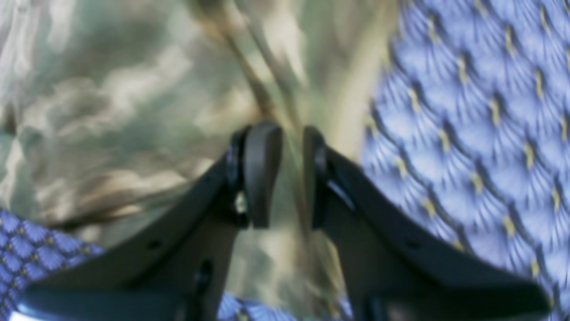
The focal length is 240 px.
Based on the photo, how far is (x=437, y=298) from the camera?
0.040 metres

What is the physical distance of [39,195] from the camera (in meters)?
0.194

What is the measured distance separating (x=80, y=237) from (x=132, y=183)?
6.6cm

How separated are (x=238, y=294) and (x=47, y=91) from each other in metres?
0.213

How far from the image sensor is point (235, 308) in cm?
16.3

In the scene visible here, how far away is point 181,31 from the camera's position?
0.546 ft

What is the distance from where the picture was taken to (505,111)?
0.128 metres

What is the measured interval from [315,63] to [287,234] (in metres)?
0.107

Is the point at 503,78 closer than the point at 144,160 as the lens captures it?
Yes

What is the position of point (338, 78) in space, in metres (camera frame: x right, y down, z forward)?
(0.032, -0.049, 0.146)

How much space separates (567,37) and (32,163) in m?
0.365

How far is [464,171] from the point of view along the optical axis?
13.3cm

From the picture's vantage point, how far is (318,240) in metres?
0.152

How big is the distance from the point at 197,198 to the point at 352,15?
136mm

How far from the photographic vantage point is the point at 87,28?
17.7 centimetres

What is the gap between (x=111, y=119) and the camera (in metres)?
0.179

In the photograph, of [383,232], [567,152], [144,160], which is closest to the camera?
[383,232]

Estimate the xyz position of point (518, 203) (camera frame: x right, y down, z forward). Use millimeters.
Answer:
(124, 22, 129)

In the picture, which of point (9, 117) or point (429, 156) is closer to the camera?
point (429, 156)

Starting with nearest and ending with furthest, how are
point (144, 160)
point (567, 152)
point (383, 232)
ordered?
point (383, 232) < point (567, 152) < point (144, 160)

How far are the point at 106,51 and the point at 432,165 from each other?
0.764 feet

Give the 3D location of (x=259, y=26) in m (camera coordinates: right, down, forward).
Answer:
(-0.017, -0.086, 0.157)

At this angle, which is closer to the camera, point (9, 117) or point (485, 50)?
point (485, 50)
